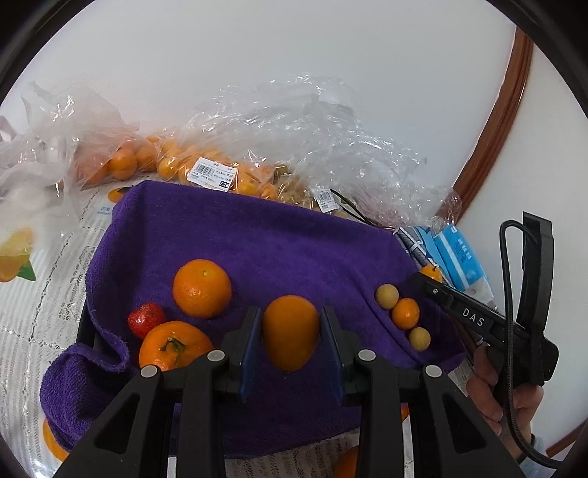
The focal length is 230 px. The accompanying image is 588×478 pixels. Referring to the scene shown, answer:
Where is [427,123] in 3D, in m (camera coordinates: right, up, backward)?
(0.309, 0.299, -0.377)

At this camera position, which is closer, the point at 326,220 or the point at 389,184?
the point at 326,220

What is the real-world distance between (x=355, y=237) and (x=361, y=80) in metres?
0.290

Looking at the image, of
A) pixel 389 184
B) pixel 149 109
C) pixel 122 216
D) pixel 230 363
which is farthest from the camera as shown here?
pixel 389 184

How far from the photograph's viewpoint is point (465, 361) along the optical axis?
22.0cm

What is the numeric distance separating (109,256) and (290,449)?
0.166 metres

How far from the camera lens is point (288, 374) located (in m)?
0.139

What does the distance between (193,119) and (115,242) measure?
0.764 feet

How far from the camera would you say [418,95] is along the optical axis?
12.87 inches

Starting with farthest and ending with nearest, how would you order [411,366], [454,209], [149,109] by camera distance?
[454,209] → [149,109] → [411,366]

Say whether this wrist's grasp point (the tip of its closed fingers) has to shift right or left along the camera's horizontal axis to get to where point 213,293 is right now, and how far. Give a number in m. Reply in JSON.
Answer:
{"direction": "left", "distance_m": 0.048}

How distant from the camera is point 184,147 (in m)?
0.253

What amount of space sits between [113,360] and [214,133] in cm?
29.4

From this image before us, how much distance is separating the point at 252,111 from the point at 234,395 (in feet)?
1.136

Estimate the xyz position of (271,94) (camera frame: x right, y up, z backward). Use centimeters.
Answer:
(-2.9, 24.8, -28.3)

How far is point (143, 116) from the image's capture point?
24.5 centimetres

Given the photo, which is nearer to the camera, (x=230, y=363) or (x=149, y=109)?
(x=230, y=363)

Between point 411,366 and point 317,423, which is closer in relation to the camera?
point 317,423

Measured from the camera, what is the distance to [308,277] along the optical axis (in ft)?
0.720

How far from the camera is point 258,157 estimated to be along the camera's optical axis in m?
0.291

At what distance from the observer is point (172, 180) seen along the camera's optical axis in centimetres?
24.9

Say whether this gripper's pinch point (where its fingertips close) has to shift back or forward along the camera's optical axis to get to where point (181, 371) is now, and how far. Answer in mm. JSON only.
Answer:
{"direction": "back", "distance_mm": 62}

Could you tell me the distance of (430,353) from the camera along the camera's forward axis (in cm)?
19.4

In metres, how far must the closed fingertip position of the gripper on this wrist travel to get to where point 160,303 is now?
0.090

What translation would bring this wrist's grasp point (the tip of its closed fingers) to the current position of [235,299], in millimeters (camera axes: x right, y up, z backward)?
(-42, 1, -36)

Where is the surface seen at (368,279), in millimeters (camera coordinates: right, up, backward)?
(90, -28, -248)

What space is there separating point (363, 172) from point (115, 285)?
15.80 inches
